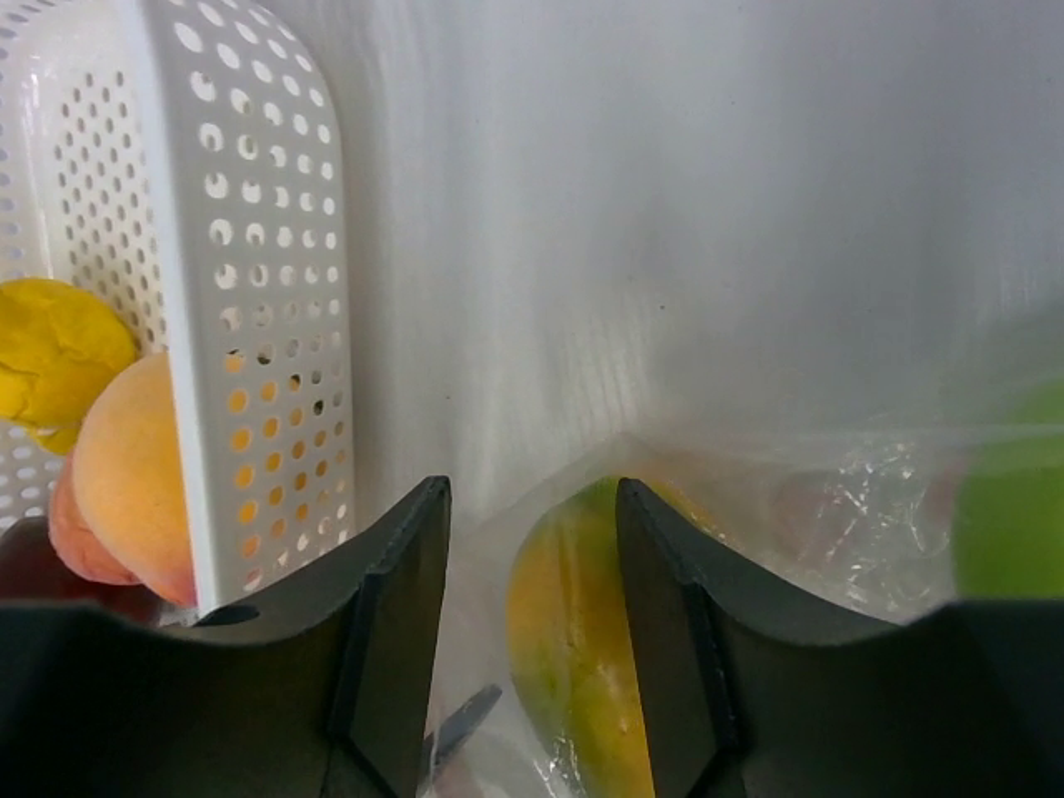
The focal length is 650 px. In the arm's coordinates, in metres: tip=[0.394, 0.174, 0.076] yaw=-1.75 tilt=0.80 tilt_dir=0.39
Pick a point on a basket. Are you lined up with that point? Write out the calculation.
Basket: pixel (172, 183)
Going straight down, the gripper lands at: (629, 429)
Offset right in the picture ≈ -0.076 m
Offset up in the picture ≈ 0.070 m
Picture right, in the arm's axes = (cos(yaw), sin(yaw)) = (cos(-1.75), sin(-1.75)) = (-0.178, -0.984)
Picture up, in the arm's axes = (-sin(yaw), cos(yaw)) = (0.984, -0.178)
Move = offset right * picture right + offset up * picture up = -0.076 * (-0.178, -0.984) + 0.070 * (0.984, -0.178) = (0.082, 0.062) m
New position = tip + move = (0.394, 0.174) + (0.082, 0.062) = (0.476, 0.236) m
Length of the move = sqrt(0.082^2 + 0.062^2) = 0.103 m
Lined up (within 0.02 m)? 0.103 >= 0.02, so no
